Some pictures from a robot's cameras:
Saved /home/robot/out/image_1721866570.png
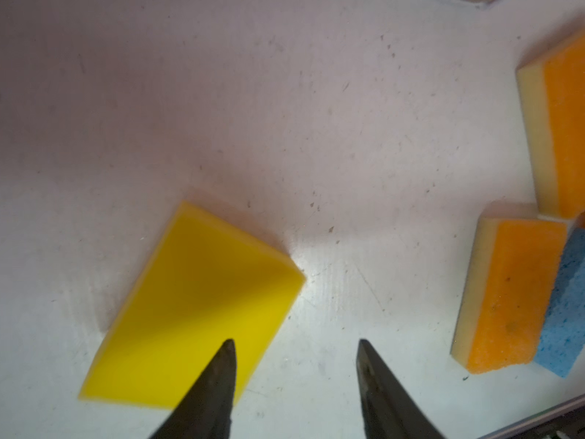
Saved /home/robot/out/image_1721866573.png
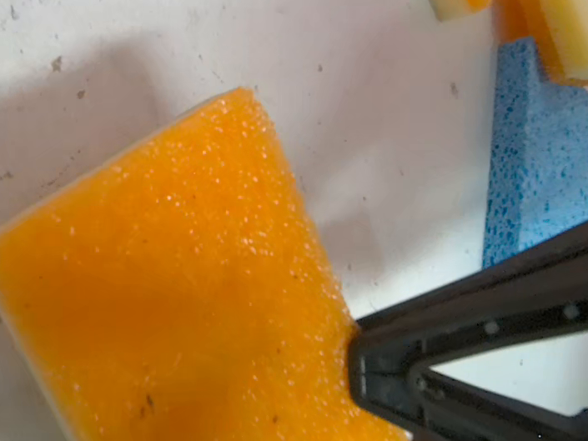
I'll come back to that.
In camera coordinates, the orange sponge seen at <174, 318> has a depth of 4 inches.
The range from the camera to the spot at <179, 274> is 4 inches.
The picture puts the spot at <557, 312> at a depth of 5 inches.
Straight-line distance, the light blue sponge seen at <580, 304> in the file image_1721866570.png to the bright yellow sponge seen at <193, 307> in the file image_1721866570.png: 13 inches.
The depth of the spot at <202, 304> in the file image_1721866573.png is 5 inches.
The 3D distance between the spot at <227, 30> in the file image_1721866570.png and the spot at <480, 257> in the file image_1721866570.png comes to 9 inches.
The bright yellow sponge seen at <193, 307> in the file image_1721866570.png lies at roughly 5 inches from the camera.
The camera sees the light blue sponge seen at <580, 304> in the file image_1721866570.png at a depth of 9 inches.
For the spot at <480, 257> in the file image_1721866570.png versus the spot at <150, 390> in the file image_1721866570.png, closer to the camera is the spot at <150, 390> in the file image_1721866570.png.
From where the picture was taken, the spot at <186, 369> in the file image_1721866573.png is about 4 inches away.
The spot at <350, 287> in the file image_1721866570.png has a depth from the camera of 7 inches.
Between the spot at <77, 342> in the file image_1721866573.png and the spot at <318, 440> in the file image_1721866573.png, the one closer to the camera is the spot at <77, 342> in the file image_1721866573.png.
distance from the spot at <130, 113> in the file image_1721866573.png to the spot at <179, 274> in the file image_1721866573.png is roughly 2 inches
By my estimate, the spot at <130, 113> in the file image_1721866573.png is 6 inches from the camera.
